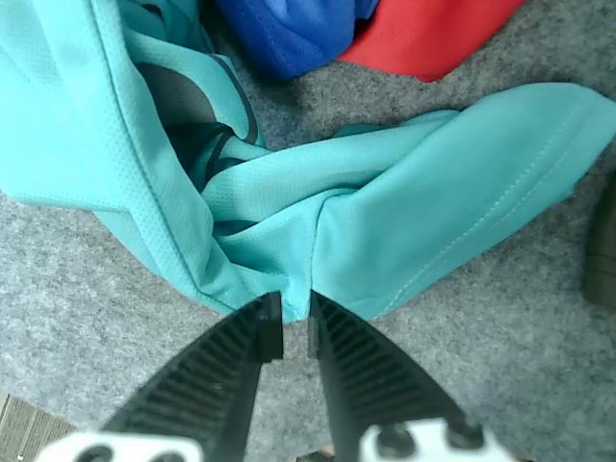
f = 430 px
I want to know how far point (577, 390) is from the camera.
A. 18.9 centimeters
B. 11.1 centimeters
A
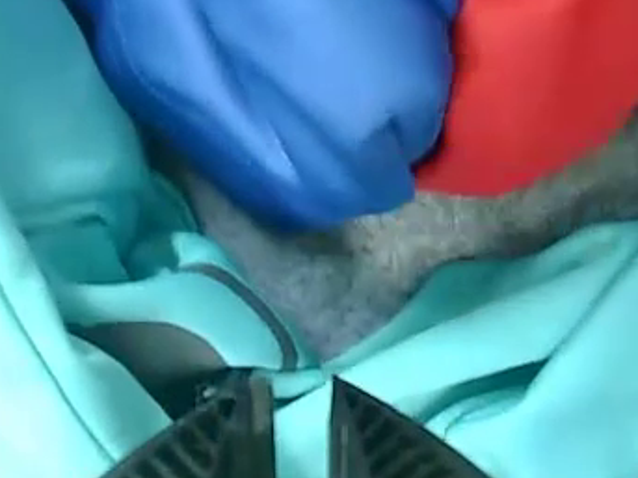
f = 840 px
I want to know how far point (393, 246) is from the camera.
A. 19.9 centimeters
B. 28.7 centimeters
A
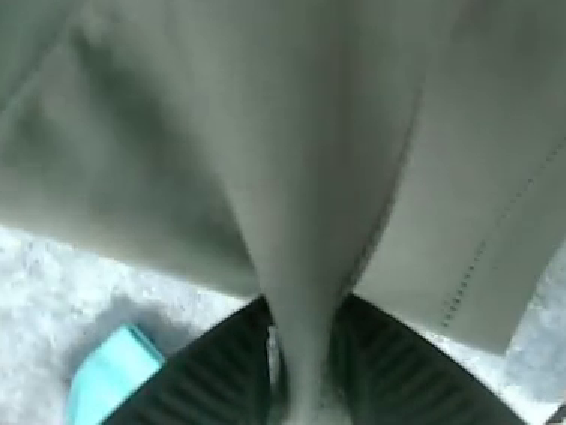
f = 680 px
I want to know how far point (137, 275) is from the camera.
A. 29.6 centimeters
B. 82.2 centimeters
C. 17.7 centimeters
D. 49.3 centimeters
C
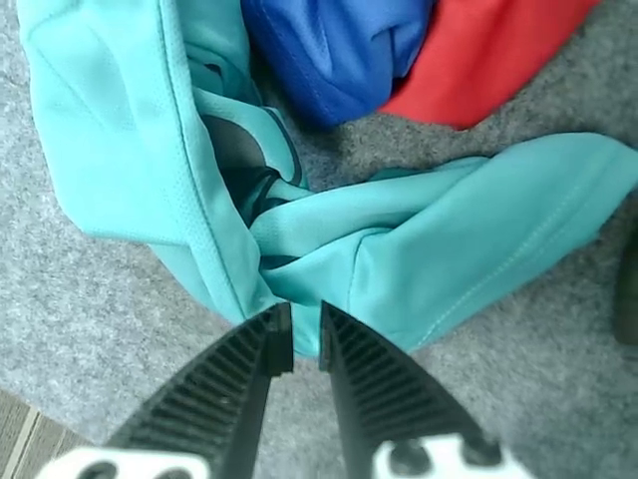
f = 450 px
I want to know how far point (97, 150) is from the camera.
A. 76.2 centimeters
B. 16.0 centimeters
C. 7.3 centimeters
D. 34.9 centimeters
B
